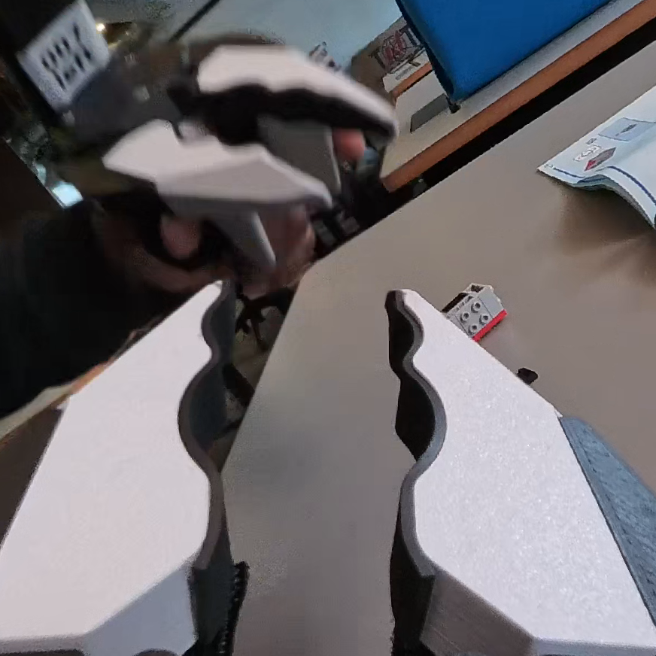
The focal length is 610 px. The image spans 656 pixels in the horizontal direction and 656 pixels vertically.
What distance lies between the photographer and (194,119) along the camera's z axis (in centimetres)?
26.2

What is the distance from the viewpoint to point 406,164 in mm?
1093

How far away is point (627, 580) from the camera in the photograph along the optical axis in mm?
70

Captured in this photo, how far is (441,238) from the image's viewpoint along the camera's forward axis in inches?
19.20
